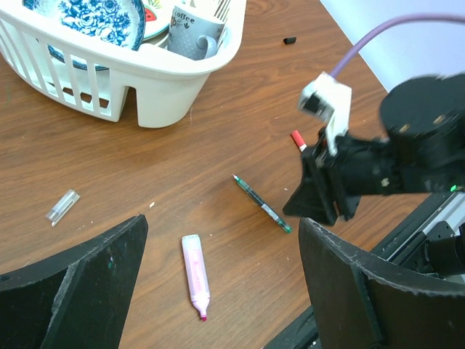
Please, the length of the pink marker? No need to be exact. My estimate is 10 centimetres.
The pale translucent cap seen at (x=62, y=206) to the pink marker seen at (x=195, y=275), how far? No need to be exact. Best guess: 18 centimetres.
